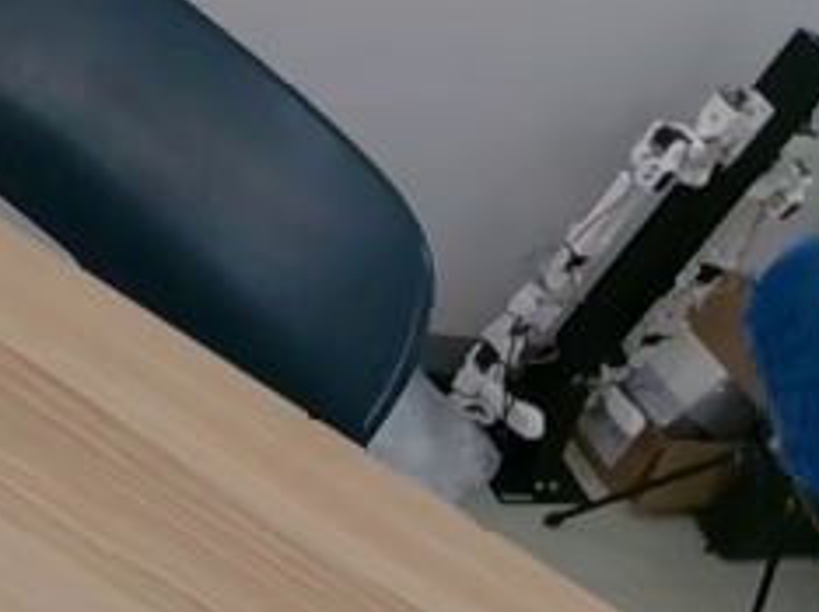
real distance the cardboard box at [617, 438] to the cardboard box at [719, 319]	23.8 centimeters
